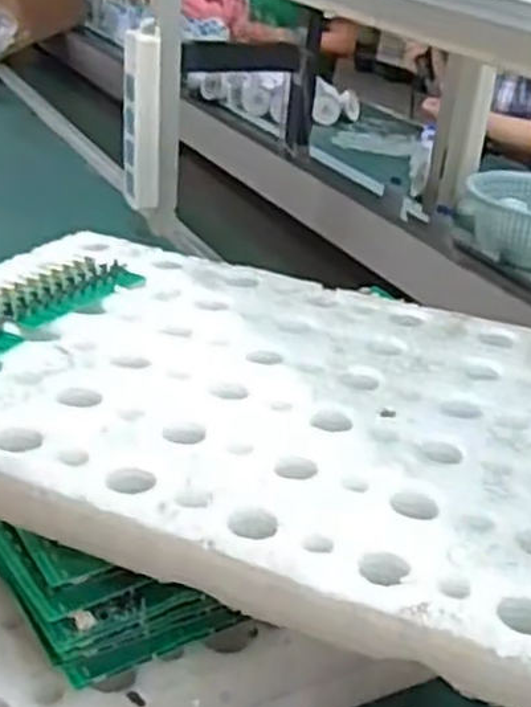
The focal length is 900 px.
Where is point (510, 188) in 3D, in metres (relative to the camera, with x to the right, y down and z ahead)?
(0.390, -0.258, 1.461)

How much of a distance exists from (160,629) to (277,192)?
988 mm

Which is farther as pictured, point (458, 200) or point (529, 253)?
point (458, 200)

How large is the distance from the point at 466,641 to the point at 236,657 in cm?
16.0

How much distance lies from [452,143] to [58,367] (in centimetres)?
109.3

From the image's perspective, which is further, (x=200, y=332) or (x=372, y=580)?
(x=200, y=332)

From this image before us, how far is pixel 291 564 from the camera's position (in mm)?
424

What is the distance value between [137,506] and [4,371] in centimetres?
16.2

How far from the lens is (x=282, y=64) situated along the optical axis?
1421mm

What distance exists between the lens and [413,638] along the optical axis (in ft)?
1.311

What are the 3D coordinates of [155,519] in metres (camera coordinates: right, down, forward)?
(-0.055, 0.083, 0.444)

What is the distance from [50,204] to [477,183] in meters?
0.683

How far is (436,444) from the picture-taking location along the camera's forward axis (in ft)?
1.781

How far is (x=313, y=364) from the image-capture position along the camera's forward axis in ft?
2.058

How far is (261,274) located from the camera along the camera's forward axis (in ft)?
2.531

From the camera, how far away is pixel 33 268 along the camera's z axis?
0.723 m

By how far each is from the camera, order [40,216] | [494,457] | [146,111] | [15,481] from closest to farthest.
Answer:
[15,481]
[494,457]
[146,111]
[40,216]

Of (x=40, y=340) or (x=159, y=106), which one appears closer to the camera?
(x=40, y=340)

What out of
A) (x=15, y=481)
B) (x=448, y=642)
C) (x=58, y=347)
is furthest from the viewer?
(x=58, y=347)

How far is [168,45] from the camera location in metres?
1.264

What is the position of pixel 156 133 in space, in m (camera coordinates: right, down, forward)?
(-0.149, -0.301, 1.303)

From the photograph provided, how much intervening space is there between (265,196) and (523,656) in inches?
42.82

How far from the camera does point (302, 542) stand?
442 millimetres
